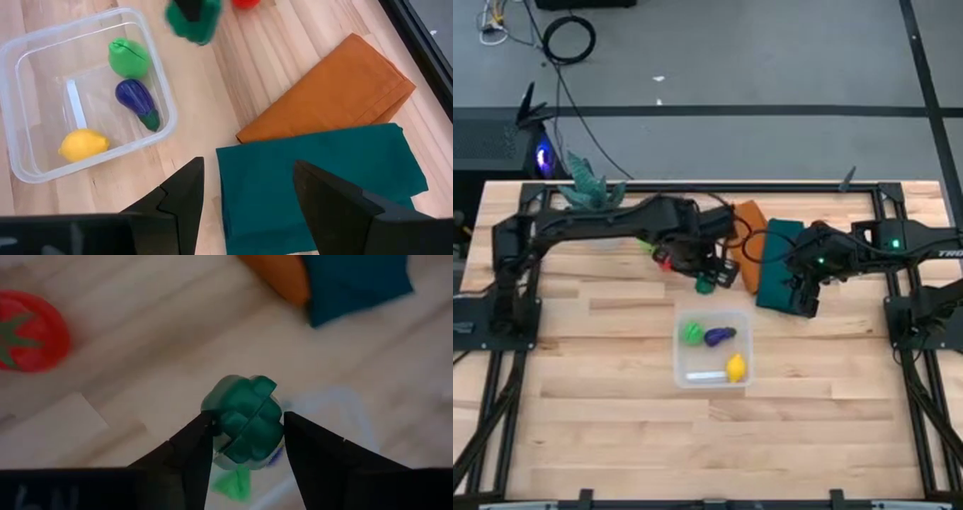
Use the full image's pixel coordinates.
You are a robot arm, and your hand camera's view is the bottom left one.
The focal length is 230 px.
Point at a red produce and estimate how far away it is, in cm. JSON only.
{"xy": [32, 340], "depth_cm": 13.7}
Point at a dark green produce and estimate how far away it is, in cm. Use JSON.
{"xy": [244, 421], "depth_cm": 9.5}
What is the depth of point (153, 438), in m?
0.225
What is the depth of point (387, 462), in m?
0.061
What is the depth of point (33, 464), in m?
0.200
